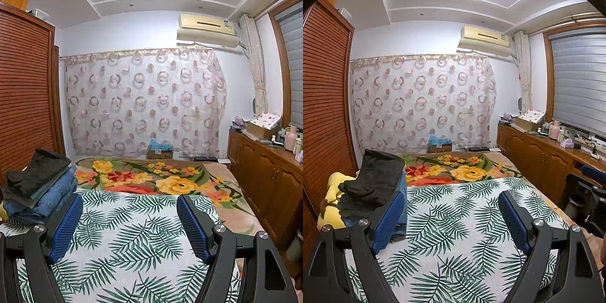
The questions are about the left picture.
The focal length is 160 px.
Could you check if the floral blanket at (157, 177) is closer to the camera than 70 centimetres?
no

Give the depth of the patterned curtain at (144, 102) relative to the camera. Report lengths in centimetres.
214.3 centimetres

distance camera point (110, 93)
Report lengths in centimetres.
212.2 centimetres

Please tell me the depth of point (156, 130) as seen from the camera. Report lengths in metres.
2.230 metres

